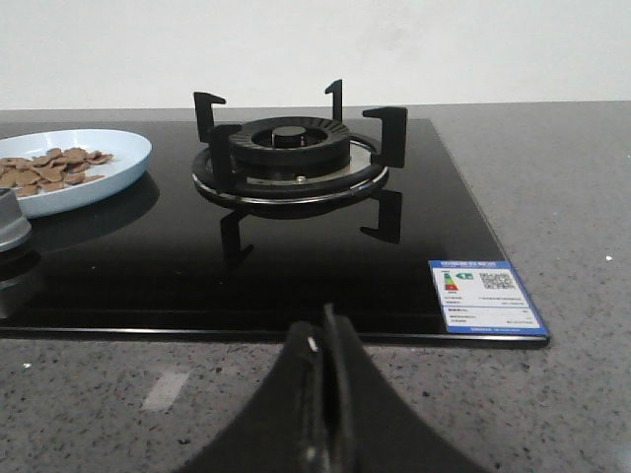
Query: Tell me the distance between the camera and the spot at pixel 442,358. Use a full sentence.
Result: Seen from the camera, the spot at pixel 442,358 lies at a depth of 8.9in.
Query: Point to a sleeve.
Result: There isn't a sleeve in this view.
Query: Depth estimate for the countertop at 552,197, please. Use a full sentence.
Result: Along the camera's viewing axis, the countertop at 552,197 is 15.2in out.
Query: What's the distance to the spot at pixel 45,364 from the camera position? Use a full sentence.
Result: The distance between the lens and the spot at pixel 45,364 is 9.0in.
